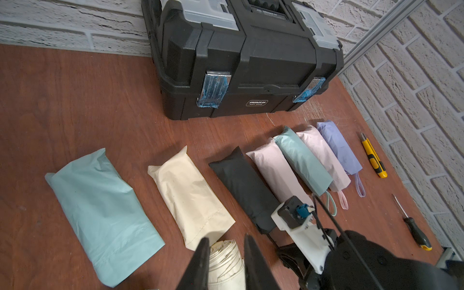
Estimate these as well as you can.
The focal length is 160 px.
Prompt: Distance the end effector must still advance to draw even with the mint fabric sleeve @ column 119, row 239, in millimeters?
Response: Approximately 88 millimeters.

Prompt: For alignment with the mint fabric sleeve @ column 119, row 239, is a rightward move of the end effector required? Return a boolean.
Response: False

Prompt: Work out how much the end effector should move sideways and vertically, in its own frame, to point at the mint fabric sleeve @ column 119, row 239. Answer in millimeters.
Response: 152 millimeters left; 119 millimeters down.

